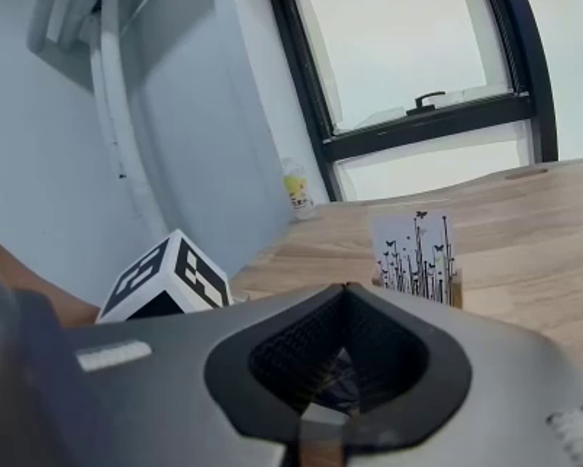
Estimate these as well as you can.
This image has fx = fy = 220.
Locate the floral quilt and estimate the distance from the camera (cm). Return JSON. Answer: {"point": null, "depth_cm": null}
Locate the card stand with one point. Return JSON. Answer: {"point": [416, 258]}
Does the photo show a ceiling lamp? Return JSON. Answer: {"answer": false}
